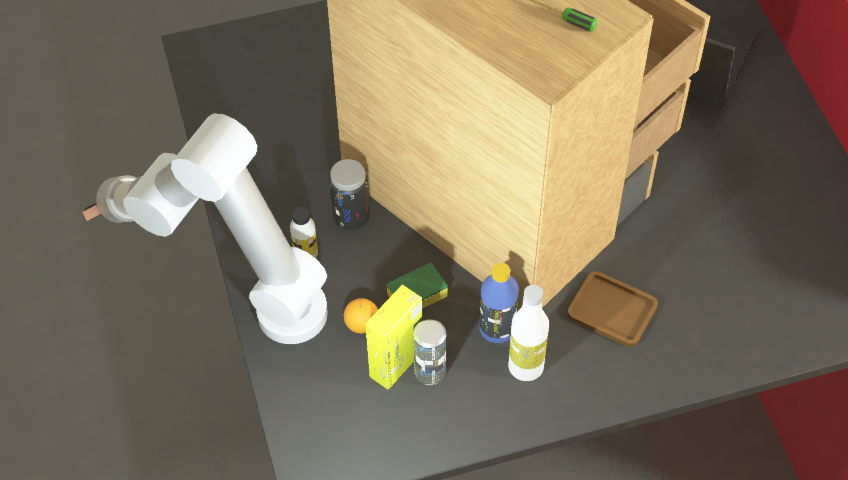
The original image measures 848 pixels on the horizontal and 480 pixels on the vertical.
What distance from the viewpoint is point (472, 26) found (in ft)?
6.912

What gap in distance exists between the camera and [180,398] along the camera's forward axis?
3.455 m

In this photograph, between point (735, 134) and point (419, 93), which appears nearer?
point (419, 93)

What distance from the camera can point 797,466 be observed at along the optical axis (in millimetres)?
3313

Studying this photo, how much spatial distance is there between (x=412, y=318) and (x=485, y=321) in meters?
0.156

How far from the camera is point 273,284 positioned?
236.5 cm

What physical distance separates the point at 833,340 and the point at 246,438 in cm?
149.0

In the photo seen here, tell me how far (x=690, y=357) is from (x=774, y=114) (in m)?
0.576

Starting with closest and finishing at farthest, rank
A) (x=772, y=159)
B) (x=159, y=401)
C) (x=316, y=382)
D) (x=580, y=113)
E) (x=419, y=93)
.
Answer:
(x=580, y=113)
(x=419, y=93)
(x=316, y=382)
(x=772, y=159)
(x=159, y=401)

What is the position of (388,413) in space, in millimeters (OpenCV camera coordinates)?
(-59, 289, 2388)

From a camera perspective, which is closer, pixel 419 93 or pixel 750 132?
pixel 419 93

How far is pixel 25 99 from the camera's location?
157.12 inches

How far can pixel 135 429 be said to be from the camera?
3.409m

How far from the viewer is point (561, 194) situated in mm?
2248

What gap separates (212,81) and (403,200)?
51.1 cm

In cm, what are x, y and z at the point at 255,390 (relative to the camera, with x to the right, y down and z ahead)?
(-28.4, 25.3, 241.4)

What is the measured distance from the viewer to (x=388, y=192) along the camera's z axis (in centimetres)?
257.7
